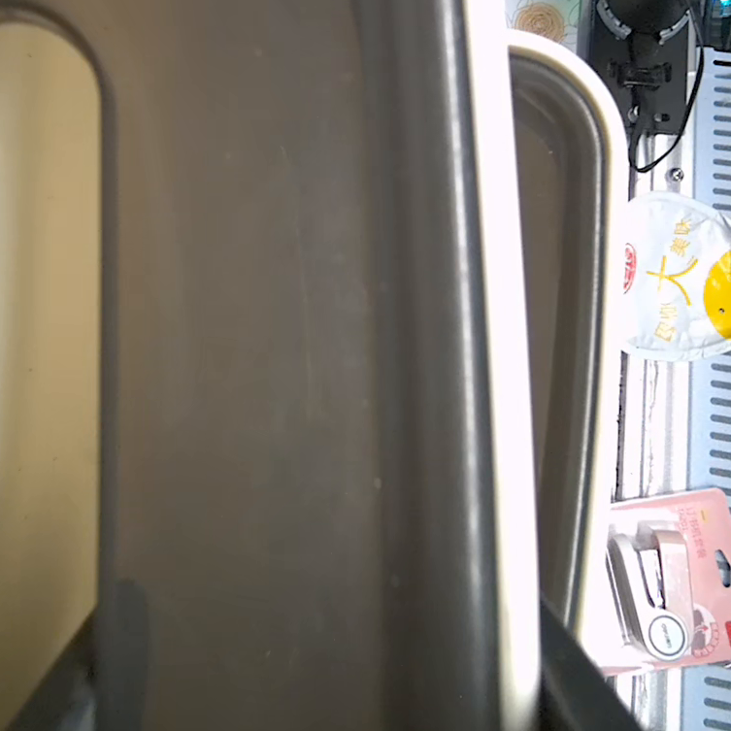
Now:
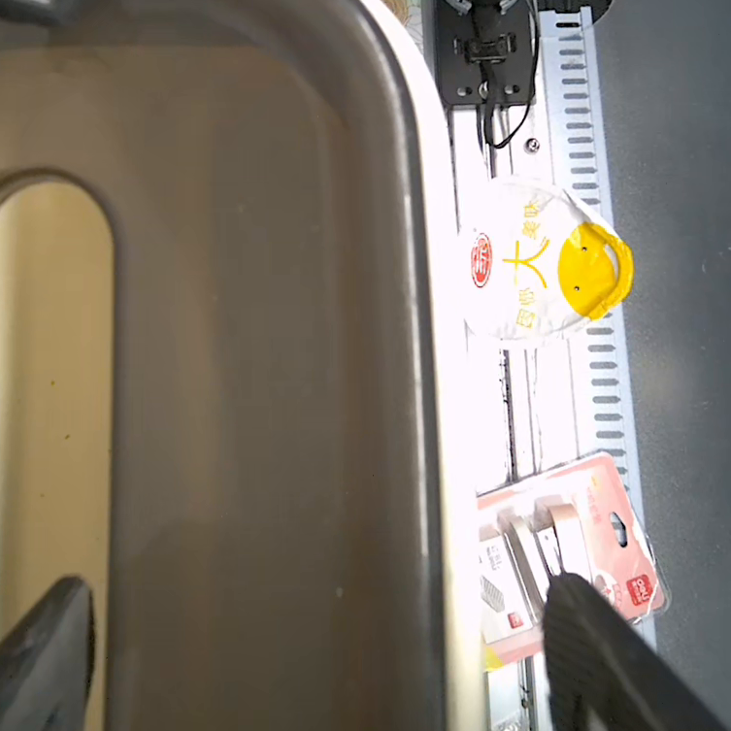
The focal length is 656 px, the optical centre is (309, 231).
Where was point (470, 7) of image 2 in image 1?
[629, 32]
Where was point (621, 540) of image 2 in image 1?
[725, 580]
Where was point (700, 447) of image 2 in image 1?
out of view
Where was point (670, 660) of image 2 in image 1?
out of view
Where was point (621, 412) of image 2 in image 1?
out of view
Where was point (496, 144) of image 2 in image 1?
[639, 168]
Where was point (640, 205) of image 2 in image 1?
out of view
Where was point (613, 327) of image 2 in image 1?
out of view
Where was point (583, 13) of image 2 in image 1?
out of view
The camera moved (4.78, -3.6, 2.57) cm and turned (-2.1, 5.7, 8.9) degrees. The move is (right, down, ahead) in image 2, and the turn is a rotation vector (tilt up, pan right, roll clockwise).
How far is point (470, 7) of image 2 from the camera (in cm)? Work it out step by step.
Match in image 1: (629, 32)
Lens distortion: small, but non-square pixels can throw off triangulation
Estimated depth ≈ 49.2 cm
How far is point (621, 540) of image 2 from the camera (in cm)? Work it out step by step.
Match in image 1: (725, 580)
Lens distortion: small, but non-square pixels can throw off triangulation
Estimated depth ≈ 43.2 cm
